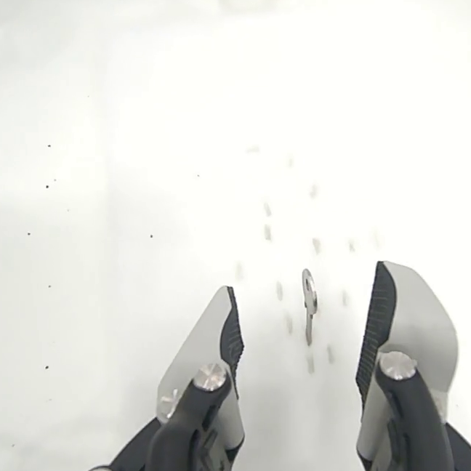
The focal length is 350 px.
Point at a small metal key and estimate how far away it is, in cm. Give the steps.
Location: (310, 305)
Endpoints: (308, 269), (312, 331)
Apparent size = √((312 - 308)² + (331 - 269)²) = 62 px
Actual size ≈ 3.0 cm
Depth = focal length × actual size / apparent size = 350 × 3.0 / 62 = 16.9 cm
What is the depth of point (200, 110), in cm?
19.6
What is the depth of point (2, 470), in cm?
14.2
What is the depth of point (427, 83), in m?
0.209
